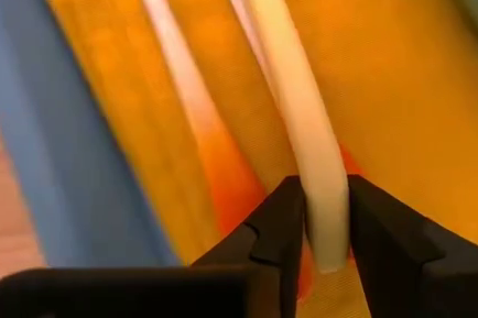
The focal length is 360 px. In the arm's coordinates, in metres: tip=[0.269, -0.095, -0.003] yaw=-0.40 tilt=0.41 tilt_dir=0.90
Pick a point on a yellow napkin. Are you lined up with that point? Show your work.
Yellow napkin: pixel (434, 132)
Where the gripper would land: (319, 186)
Gap right in the picture ≈ 0.040 m
Gap up in the picture ≈ 0.016 m
Picture right, in the arm's axes = (cos(yaw), sin(yaw)) = (cos(-0.40), sin(-0.40)) = (0.921, -0.389)
Picture up, in the arm's axes = (-sin(yaw), cos(yaw)) = (0.389, 0.921)
Move = gap right × picture right + gap up × picture up = 0.040 × (0.921, -0.389) + 0.016 × (0.389, 0.921) = (0.043, -0.001) m
Goal = tip + move = (0.269, -0.095) + (0.043, -0.001) = (0.312, -0.096) m
Length of the move = √(0.043² + (-0.001)²) = 0.043 m
Lined up (within 0.02 m)? 0.043 ≥ 0.02, so no
